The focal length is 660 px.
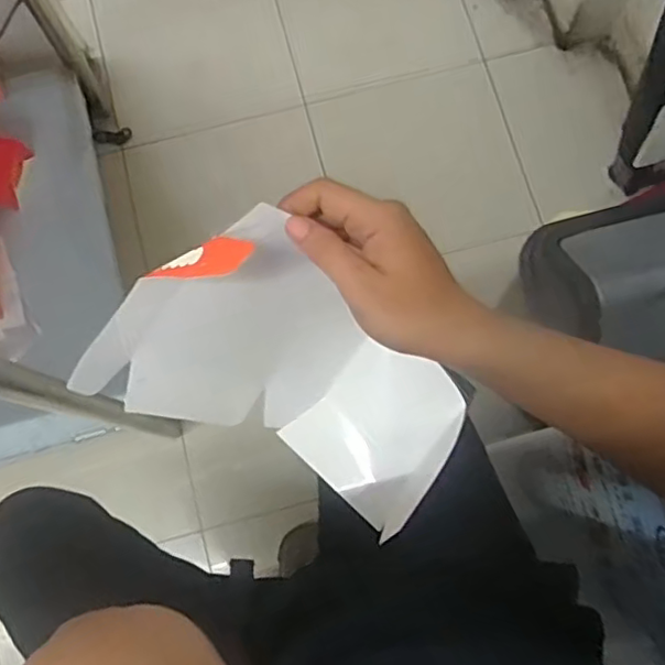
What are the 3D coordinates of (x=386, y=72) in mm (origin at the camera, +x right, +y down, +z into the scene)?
(119, -571, 1452)

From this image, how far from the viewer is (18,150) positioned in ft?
3.87

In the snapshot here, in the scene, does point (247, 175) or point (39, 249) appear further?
point (247, 175)

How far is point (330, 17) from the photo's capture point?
4.774ft

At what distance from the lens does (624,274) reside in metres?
0.88

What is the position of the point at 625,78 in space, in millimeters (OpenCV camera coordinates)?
(630, -545, 1418)

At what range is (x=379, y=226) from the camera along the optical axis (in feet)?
1.20

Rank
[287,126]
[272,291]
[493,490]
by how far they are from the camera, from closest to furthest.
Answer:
1. [272,291]
2. [493,490]
3. [287,126]

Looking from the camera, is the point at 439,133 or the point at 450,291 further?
the point at 439,133

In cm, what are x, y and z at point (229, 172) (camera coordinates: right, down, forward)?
(-22.0, -34.2, 141.7)

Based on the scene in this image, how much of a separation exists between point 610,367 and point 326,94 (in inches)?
48.40

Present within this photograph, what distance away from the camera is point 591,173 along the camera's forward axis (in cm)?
136.8

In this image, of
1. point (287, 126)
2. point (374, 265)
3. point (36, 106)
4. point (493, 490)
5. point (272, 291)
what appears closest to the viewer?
point (374, 265)

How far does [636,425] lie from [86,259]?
42.71 inches

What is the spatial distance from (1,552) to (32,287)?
64.5cm

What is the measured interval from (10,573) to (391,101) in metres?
1.19

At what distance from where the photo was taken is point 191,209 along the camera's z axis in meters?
1.42

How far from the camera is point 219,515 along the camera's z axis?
1.26m

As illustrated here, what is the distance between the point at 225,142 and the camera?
55.08 inches

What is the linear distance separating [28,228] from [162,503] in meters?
0.56

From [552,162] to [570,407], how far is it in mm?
1120

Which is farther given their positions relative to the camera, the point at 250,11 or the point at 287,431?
the point at 250,11

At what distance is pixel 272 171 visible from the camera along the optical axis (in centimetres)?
142.4
